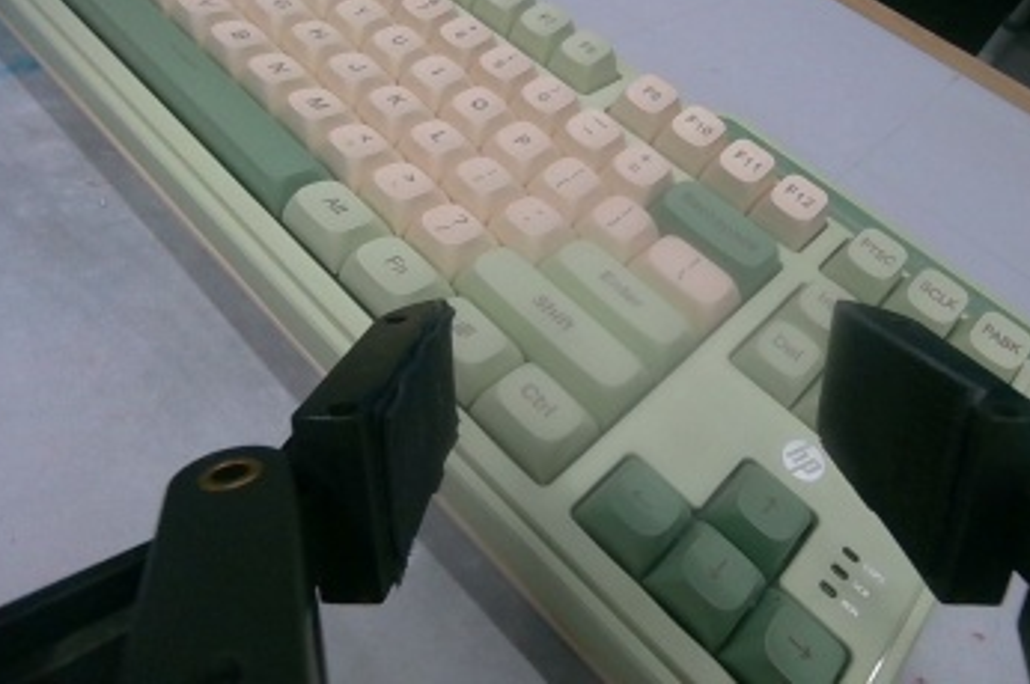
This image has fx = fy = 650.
I'm about to grab the Ctrl key at 531,414. How wide is it, in mm? Answer in a sentence.
From the image, the width of the Ctrl key at 531,414 is estimated at 22 mm.
At what distance from the camera does the darker green space bar appear, in mm? Answer in a sentence.
The darker green space bar appears at a camera distance of 163 mm.
